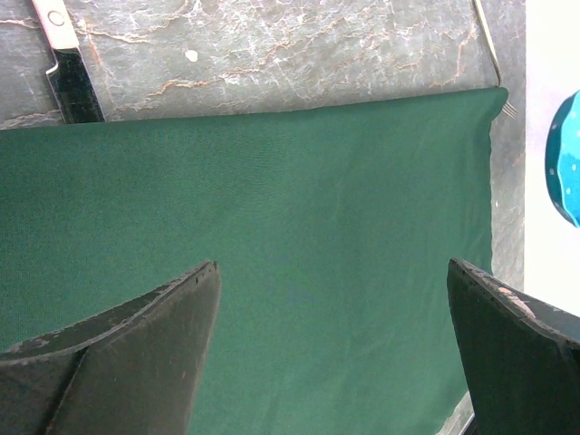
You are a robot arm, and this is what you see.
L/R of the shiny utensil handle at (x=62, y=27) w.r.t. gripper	left
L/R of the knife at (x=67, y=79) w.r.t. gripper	left
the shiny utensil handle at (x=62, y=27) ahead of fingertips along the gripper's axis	4.1 inches
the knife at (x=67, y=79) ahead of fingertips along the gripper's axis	3.5 inches
